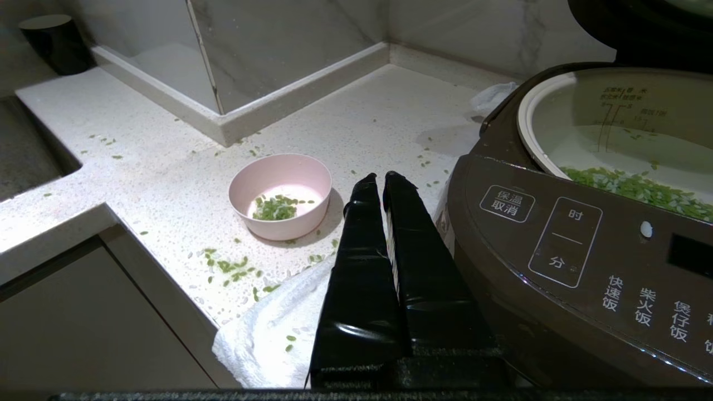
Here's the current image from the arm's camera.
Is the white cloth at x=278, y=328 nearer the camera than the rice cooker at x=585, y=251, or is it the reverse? the rice cooker
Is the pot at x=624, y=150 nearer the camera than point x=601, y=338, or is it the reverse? point x=601, y=338
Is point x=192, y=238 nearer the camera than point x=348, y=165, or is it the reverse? point x=192, y=238
